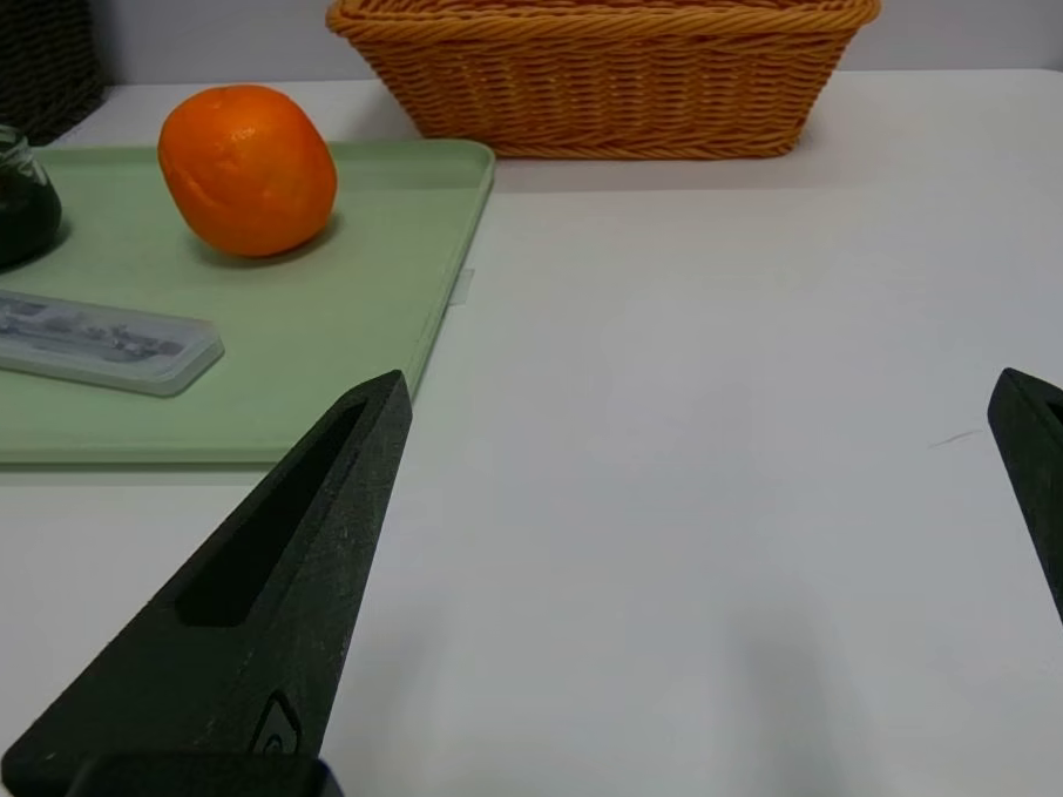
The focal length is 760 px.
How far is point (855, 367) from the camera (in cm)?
30.1
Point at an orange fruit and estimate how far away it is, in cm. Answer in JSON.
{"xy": [242, 150], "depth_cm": 32.8}
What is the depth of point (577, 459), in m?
0.27
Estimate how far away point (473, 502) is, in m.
0.25
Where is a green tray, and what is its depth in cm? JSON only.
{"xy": [325, 312], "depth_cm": 33.5}
